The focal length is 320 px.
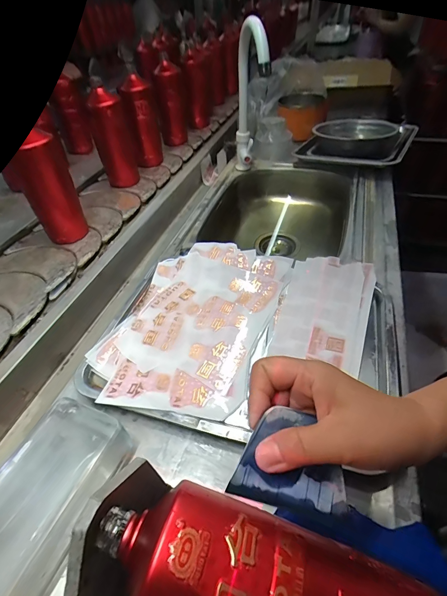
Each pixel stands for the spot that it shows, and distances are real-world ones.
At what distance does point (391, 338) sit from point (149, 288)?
0.363m

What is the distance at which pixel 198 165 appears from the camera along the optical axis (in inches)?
31.91

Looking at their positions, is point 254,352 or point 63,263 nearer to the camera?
point 254,352

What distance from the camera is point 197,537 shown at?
18.0cm

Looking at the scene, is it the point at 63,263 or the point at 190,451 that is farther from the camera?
the point at 63,263

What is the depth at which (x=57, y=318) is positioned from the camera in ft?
1.510

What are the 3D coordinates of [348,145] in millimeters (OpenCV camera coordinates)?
(297, -360, 755)

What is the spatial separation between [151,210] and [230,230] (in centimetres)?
31.3

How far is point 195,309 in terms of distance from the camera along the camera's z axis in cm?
49.3

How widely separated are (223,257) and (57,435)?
0.351 m

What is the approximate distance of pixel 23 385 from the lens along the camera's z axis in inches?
16.81

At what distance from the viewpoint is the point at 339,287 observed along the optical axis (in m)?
0.490

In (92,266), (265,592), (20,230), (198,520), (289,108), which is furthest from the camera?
(289,108)

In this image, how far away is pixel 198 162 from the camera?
32.14 inches

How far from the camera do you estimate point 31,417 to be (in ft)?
1.402

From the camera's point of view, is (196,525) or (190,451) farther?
(190,451)

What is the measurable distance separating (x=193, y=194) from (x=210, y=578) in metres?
0.773

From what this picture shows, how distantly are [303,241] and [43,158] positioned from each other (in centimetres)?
51.7

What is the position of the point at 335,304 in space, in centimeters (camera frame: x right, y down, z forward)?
(16.8, 1.0, 47.6)

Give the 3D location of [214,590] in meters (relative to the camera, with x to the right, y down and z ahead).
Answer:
(-0.005, 0.153, 0.167)

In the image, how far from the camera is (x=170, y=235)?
718 mm

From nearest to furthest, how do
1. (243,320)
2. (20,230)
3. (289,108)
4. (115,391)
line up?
(115,391), (243,320), (20,230), (289,108)

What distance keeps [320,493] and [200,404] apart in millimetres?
197
